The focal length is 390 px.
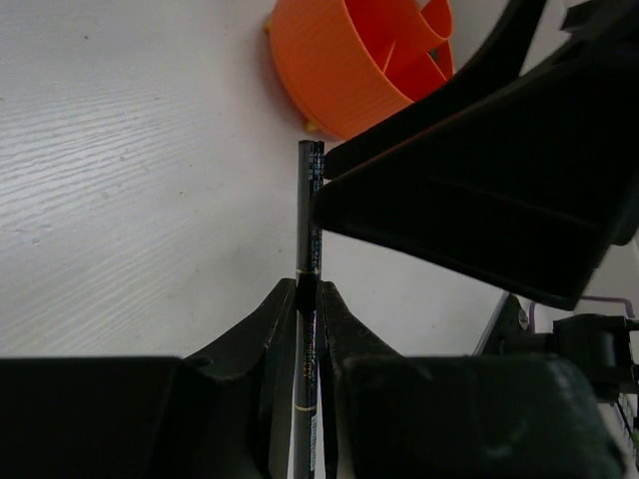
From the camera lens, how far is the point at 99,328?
0.666 feet

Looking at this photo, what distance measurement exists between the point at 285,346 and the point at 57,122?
0.203m

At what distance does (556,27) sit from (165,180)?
581mm

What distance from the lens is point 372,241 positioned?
0.394 feet

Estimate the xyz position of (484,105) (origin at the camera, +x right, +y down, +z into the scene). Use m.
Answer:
(0.043, -0.037, 0.103)

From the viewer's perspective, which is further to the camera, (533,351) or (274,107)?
(533,351)

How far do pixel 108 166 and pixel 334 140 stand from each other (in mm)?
201

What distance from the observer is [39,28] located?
21.1cm

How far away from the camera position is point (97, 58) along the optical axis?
229mm

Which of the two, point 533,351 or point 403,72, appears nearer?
point 403,72

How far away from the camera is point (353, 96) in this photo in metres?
0.280

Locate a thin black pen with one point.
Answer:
(311, 215)

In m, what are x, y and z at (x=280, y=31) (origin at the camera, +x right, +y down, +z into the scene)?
(-0.032, -0.159, 0.289)

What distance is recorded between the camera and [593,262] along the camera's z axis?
0.345ft

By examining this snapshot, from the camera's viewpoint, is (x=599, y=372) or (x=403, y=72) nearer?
(x=403, y=72)

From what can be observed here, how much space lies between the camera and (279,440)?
77 mm

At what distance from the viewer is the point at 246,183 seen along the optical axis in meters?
0.285

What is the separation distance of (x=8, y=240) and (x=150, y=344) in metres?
0.086
